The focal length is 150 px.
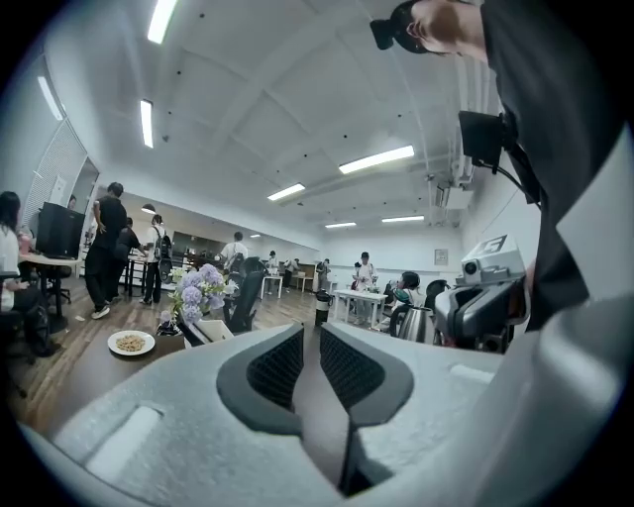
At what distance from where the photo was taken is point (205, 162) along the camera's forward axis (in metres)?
3.329

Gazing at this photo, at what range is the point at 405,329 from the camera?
51.5cm

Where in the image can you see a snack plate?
(132, 343)

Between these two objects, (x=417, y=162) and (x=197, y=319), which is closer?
(x=197, y=319)

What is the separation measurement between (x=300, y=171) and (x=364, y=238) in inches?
136.86

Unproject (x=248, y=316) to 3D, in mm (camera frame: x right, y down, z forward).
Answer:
(-510, 505, 1050)

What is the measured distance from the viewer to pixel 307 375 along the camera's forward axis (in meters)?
0.371

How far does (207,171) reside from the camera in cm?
346.7

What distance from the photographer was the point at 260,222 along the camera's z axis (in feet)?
16.532

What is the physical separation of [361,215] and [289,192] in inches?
119.80

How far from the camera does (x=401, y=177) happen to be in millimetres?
3104

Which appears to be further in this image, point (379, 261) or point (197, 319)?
point (379, 261)

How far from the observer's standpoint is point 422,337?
45.8 cm

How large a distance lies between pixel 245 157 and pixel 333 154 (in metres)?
2.291

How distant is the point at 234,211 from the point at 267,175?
5.011 feet

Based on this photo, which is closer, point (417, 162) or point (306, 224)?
point (417, 162)

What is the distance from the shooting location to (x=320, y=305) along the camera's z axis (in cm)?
84.1

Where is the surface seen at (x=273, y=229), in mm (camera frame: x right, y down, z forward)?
(-1506, -825, 5453)
